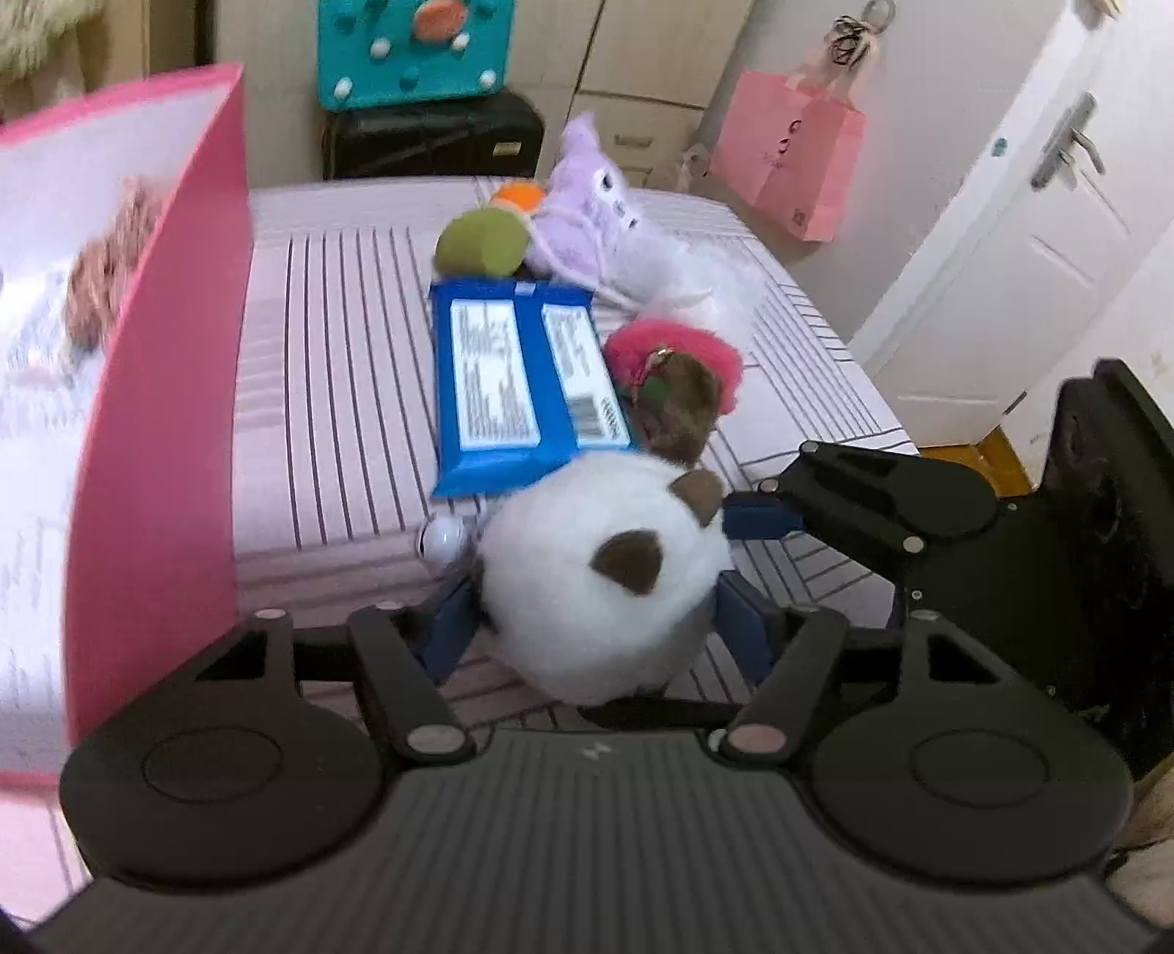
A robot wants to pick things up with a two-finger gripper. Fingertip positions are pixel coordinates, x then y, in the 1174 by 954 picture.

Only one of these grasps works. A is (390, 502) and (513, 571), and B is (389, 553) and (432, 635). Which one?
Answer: A

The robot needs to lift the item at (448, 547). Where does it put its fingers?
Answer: [[390, 542], [500, 556]]

